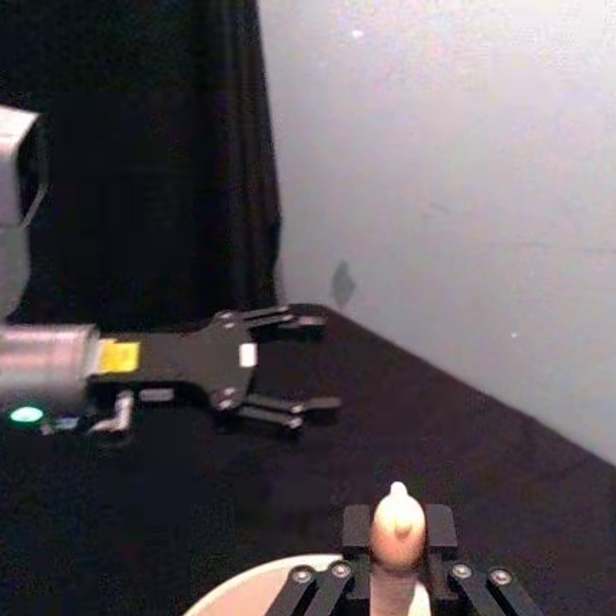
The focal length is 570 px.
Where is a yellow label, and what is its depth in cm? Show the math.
Pixel: (118, 354)
Edge pixels: (99, 355), (137, 359)
Span in pixels = √((137 − 99)² + (359 − 355)²) = 38 px
Actual span ≈ 2.3 cm
Depth = focal length × actual span ÷ span in pixels = 570 × 2.3 ÷ 38 = 34.5 cm
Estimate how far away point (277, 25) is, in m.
0.822
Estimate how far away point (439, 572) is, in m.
0.139
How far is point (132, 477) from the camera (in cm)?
45.7
